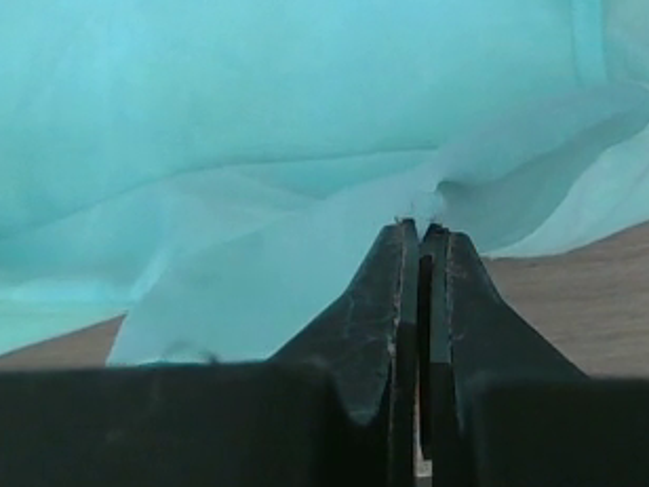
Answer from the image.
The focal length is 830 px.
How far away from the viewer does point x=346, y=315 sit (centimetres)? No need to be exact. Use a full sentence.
Seen from the camera, point x=346, y=315 lies at a depth of 10 centimetres.
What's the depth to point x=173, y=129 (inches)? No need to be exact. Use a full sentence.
The depth of point x=173, y=129 is 16 inches.
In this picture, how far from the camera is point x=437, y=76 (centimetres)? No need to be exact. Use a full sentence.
The range from the camera to point x=437, y=76 is 38 centimetres.
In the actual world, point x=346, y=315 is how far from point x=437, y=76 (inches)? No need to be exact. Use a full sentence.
distance from point x=346, y=315 to point x=437, y=76 is roughly 12 inches
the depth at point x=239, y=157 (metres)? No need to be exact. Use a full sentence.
The distance from the camera to point x=239, y=157 is 0.40 metres.
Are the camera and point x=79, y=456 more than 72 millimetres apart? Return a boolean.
False
